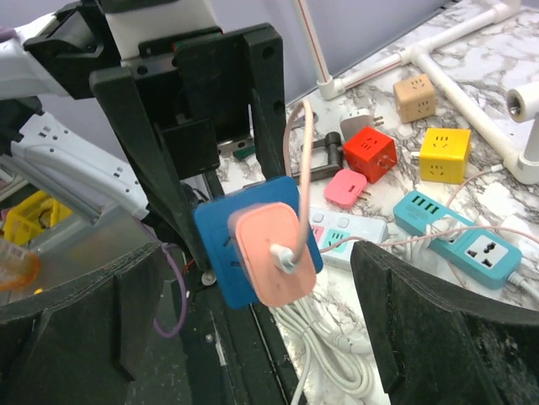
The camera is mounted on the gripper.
[request] If y grows downward from the top of the photo, does the yellow cube at pixel x=444, y=153 have a bigger y than the blue cube socket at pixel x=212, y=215? Answer in JSON.
[reply] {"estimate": "no"}
[request] Would the claim 'the yellow cube at pixel x=444, y=153 sits to the left of the pink plug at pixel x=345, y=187 from the camera's view' be accurate? Answer in JSON.
[reply] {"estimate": "no"}
[request] When packing items in order from the camera's right side to its left side, would the gripper be packed after the pink plug? Answer in JSON.
[reply] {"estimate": "yes"}
[request] To tap the red cube at pixel x=369, y=152 on the edge nearest to the gripper, which edge should the gripper aim for, right or left as seen by the camera? Answer in JSON.
[reply] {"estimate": "left"}
[request] Which edge should a side-to-side scan start from, left or right, if the blue cube socket is meant to come after the yellow cube at pixel x=444, y=153? Answer in JSON.
[reply] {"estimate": "right"}
[request] Judging by the camera image, is 'the gripper is not to the right of the red cube at pixel x=369, y=152' true or false? Answer in JSON.
[reply] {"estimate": "true"}
